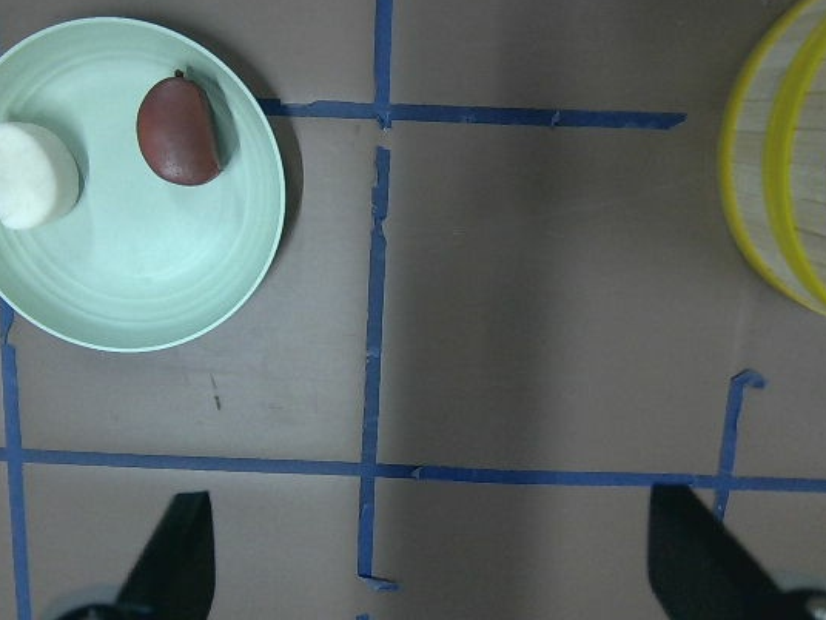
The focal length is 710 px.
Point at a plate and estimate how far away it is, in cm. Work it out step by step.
Position in the image: (153, 258)
Edges: (4, 297), (230, 71)
Size in the image = √((230 - 4)² + (297 - 71)²) = 320 px
Actual size ≈ 19.8 cm
Distance from the camera = focal length · actual size / size in the image = 710 · 19.8 / 320 = 43.9 cm
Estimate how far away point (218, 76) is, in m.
0.417
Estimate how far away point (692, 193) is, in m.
0.446
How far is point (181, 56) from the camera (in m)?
0.419
